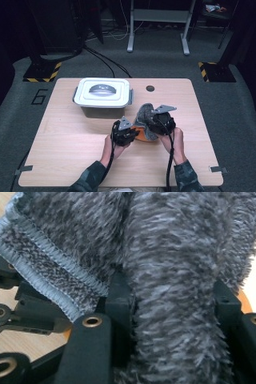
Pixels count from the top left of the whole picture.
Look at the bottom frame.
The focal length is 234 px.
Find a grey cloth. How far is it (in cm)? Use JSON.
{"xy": [171, 221], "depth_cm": 8.0}
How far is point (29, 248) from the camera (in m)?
0.092
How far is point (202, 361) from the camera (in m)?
0.067
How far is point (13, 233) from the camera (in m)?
0.090
